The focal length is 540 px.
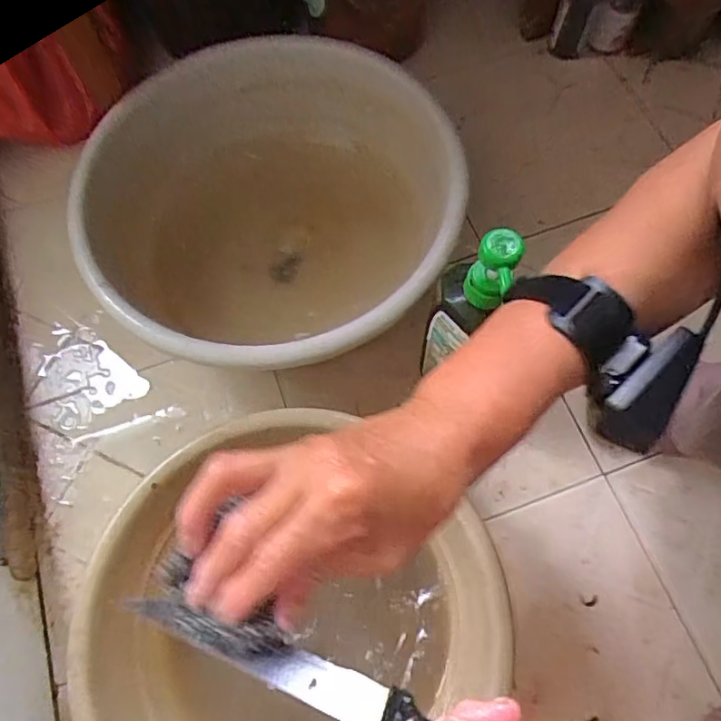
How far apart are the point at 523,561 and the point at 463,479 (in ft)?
1.13

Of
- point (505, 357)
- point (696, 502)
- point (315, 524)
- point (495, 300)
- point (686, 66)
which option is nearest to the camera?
point (315, 524)

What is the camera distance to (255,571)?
229 mm

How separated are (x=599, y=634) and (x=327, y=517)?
0.44 m

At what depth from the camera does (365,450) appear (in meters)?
0.24

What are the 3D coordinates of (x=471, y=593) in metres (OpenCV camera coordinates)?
(0.091, 0.190, 0.444)

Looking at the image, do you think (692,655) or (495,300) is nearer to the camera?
(495,300)

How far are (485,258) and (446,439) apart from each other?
0.518ft

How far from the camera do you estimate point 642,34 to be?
2.427 ft

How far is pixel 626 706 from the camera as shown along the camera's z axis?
0.50 meters

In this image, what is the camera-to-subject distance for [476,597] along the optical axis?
1.451ft

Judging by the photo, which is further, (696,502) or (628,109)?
(628,109)

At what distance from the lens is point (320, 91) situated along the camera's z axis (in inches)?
25.01

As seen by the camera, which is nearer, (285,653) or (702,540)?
(285,653)

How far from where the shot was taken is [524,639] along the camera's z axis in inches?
20.45

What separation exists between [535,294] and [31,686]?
0.55 metres

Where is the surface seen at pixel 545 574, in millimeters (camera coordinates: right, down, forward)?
(184, 213, 543)

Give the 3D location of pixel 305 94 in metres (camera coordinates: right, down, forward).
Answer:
(-0.065, -0.315, 0.645)

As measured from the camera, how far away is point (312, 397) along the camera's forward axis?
2.029 feet

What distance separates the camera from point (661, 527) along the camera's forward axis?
562 mm

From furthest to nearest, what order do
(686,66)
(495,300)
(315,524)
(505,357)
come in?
(686,66) > (495,300) > (505,357) > (315,524)

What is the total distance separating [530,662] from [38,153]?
2.777ft

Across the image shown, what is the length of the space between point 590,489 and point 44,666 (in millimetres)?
568
